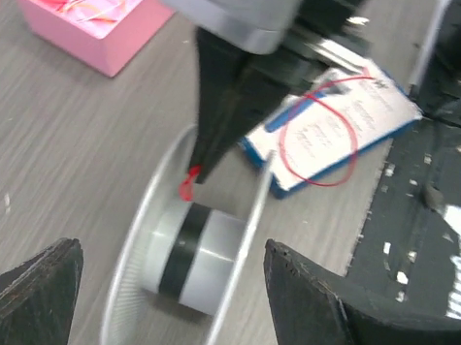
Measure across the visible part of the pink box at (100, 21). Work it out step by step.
Real size ≈ 18.1 cm
Edges: (27, 21), (165, 21)
Apparent size = 165 - 27 = 138 px
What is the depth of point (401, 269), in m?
0.402
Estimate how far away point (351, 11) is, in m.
0.143
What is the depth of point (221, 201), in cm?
43.3
